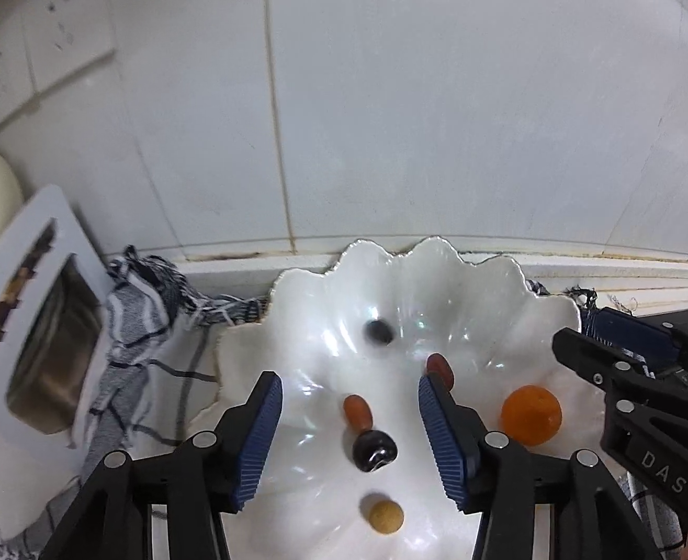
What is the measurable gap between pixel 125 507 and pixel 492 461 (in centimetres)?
9.1

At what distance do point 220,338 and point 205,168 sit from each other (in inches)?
4.90

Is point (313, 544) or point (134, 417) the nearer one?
point (313, 544)

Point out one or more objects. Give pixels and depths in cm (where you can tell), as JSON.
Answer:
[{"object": "blurred dark berry", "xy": [379, 332], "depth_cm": 24.7}, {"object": "white scalloped bowl", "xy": [302, 296], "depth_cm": 22.3}, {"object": "metal tin", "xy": [63, 358]}, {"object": "red oblong fruit", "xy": [358, 411], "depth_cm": 20.5}, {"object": "striped cloth", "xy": [145, 317], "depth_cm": 23.3}, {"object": "yellow berry", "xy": [385, 517], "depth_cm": 15.1}]

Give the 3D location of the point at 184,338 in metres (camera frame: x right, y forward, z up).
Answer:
(-0.143, 0.259, -0.050)

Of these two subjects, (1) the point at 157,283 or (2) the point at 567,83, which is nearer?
(2) the point at 567,83

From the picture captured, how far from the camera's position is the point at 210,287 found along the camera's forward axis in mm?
279

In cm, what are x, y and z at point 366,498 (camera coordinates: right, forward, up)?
(1.4, 17.3, -14.1)

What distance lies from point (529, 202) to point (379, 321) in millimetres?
167

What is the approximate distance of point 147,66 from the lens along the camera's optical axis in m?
0.147

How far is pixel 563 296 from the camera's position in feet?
0.686

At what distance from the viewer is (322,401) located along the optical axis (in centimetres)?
21.4

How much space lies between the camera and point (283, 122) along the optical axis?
7.59 inches

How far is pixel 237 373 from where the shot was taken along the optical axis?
18.3 centimetres

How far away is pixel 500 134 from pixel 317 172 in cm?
13.8

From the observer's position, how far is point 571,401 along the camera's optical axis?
0.187 meters

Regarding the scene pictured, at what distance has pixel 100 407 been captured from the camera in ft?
0.613

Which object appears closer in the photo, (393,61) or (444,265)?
(393,61)
